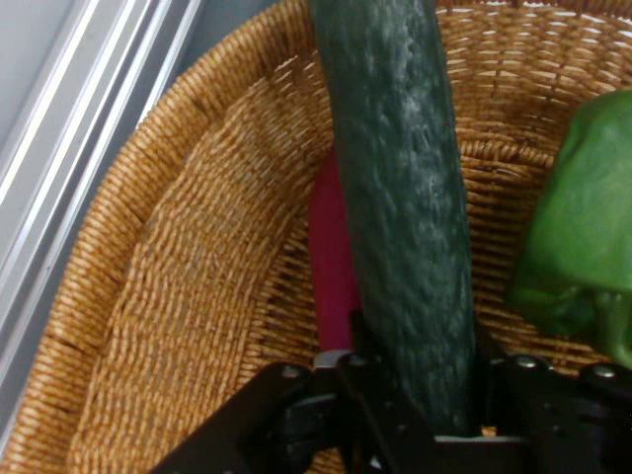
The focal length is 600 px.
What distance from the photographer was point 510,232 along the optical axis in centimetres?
23.2

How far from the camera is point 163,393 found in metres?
0.221

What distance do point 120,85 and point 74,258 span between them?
204 millimetres

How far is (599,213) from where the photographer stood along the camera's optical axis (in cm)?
17.1

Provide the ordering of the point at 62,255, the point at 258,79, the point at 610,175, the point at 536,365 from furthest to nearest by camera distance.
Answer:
the point at 62,255 → the point at 258,79 → the point at 610,175 → the point at 536,365

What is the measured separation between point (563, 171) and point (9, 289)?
297 millimetres

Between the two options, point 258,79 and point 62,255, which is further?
point 62,255

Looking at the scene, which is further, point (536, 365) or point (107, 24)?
point (107, 24)

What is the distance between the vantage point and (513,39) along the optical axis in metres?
0.224

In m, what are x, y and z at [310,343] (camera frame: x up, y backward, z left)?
(-0.043, -0.241, 0.002)

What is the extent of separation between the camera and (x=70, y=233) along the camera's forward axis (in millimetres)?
356

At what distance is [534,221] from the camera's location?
0.179 meters

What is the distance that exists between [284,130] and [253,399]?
138 millimetres

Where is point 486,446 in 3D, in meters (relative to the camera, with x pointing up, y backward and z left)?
(-0.038, -0.107, -0.030)

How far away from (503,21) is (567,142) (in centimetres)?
6.3

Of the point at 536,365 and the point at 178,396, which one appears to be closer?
the point at 536,365

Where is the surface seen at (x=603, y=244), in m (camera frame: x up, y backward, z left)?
(-0.002, -0.168, -0.080)

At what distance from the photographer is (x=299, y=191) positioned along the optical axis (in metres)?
0.249

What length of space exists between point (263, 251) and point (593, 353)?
0.130 meters

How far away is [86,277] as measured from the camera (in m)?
0.198

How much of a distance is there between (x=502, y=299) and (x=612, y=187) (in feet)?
0.222

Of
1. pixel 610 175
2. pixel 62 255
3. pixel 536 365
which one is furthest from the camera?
pixel 62 255

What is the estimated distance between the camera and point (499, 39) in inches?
8.88
